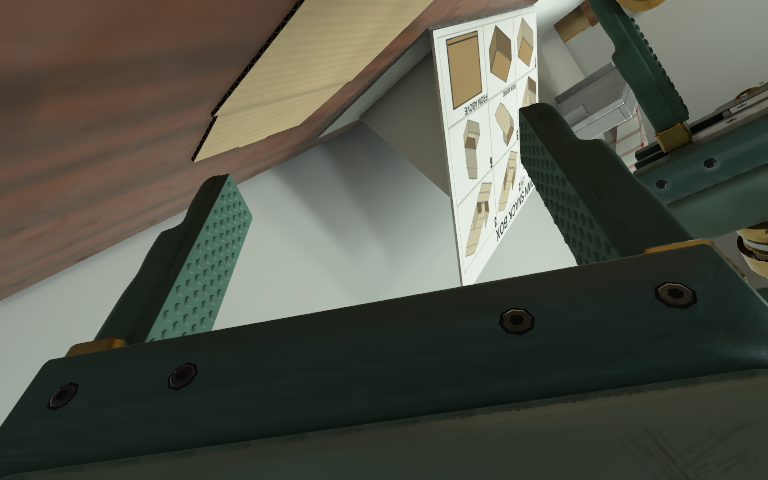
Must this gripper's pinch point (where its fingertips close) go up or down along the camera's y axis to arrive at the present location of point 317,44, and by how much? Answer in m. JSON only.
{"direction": "up", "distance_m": 0.090}

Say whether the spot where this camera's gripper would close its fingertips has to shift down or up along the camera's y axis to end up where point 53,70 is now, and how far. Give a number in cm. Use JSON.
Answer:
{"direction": "up", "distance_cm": 2.9}

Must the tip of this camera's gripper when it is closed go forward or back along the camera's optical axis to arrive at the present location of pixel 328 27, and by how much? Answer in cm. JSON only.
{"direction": "forward", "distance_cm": 9.2}

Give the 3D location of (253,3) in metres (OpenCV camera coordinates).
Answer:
(-0.054, -0.098, 0.178)

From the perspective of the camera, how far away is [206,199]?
0.138m

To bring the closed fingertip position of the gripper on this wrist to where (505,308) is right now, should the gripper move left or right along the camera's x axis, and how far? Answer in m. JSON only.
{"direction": "right", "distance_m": 0.021}

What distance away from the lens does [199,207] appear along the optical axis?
135 millimetres

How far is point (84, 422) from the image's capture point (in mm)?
63

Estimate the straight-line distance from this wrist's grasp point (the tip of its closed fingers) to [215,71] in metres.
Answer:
0.114

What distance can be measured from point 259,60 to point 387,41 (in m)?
0.153

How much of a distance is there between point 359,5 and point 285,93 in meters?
0.083

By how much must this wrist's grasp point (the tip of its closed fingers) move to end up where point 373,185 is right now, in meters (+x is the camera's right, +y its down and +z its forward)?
(-0.013, -0.056, 0.497)

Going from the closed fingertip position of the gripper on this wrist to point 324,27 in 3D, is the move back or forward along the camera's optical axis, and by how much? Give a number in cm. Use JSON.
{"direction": "forward", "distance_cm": 8.8}

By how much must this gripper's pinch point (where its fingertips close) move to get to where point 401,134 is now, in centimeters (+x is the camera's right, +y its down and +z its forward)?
(2.6, -11.2, 41.0)

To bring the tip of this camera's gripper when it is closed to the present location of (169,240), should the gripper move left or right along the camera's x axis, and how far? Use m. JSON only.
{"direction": "left", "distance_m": 0.058}

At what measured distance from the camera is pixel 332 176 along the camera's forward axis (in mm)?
597

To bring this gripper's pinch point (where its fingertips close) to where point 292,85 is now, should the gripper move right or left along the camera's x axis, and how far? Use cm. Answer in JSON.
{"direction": "left", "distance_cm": 5.9}

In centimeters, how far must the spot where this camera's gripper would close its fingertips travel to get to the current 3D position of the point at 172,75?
10.7

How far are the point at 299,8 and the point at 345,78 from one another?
165 mm

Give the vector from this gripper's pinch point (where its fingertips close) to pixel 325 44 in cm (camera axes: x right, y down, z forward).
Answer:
(-3.3, -9.4, 11.2)
